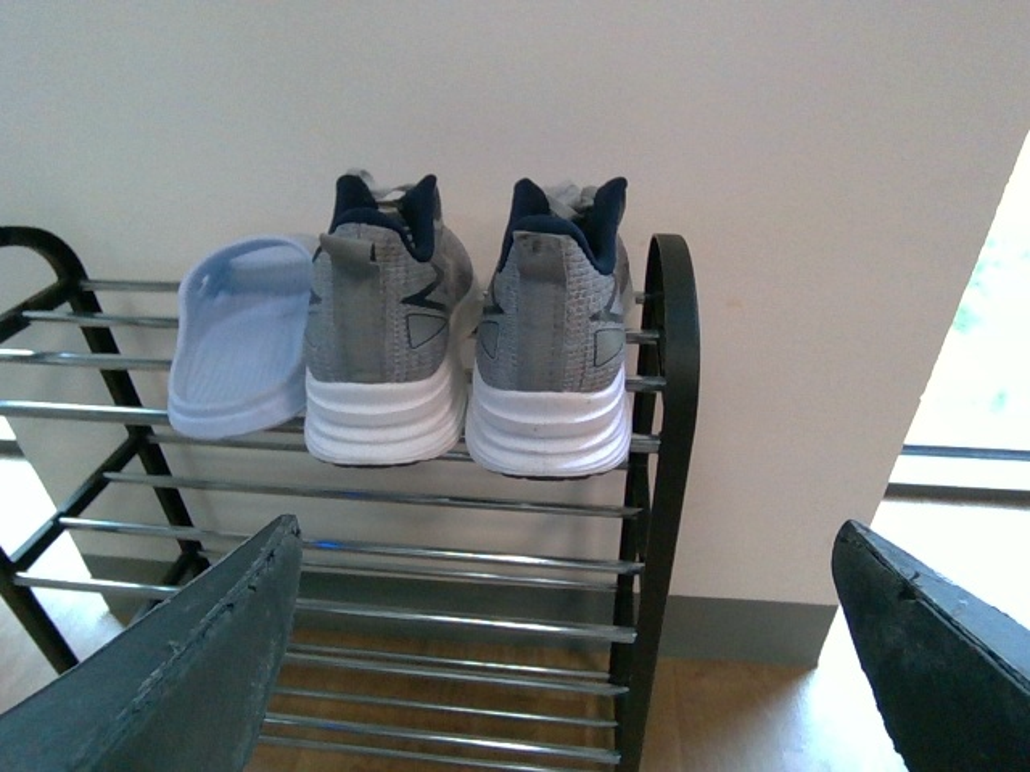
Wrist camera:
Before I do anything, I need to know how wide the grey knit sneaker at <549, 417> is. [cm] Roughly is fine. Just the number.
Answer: 7
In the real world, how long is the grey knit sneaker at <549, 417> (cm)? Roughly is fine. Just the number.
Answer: 14
